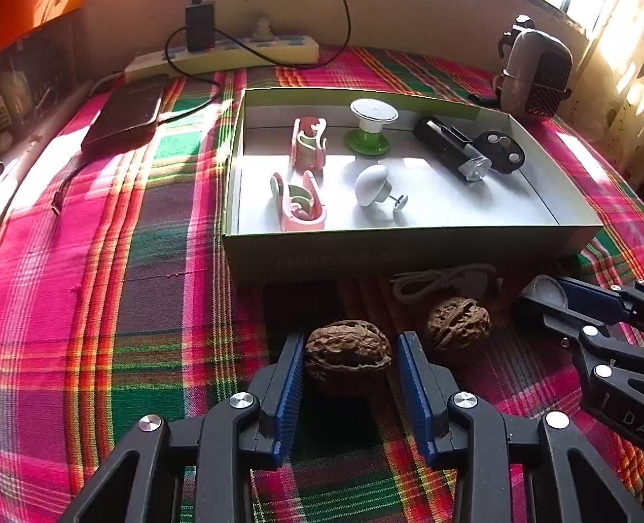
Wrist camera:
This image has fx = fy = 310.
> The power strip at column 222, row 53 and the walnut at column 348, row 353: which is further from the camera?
The power strip
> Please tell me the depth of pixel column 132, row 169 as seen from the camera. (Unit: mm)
~192 mm
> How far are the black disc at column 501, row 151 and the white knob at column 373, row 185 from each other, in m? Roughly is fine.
~0.14 m
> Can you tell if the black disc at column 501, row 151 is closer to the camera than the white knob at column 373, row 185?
No
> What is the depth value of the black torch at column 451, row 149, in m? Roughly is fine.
~0.21 m
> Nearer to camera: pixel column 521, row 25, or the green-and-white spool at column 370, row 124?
The green-and-white spool at column 370, row 124
